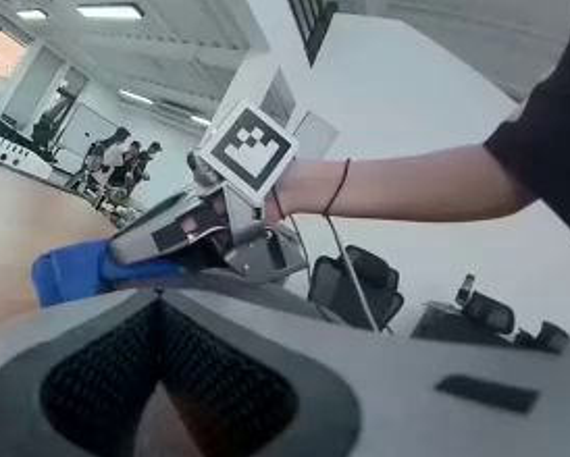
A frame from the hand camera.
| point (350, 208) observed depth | 13 inches |
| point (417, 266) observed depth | 114 inches |
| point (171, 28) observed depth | 122 inches |
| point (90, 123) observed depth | 180 inches |
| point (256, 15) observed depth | 83 inches |
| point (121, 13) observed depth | 94 inches |
